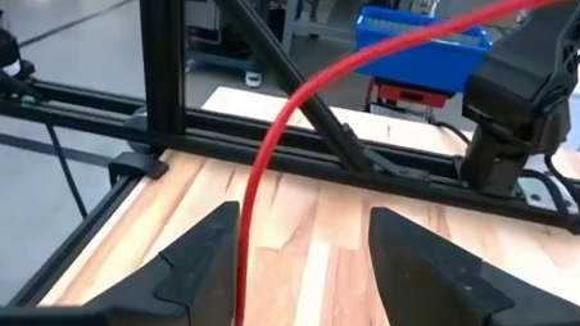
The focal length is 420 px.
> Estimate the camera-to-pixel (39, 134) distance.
The depth is 175 centimetres.
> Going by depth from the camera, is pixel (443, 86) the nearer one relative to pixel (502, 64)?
nope
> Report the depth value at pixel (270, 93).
It's 232 centimetres away.
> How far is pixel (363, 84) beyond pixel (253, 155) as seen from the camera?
Roughly 211 centimetres.
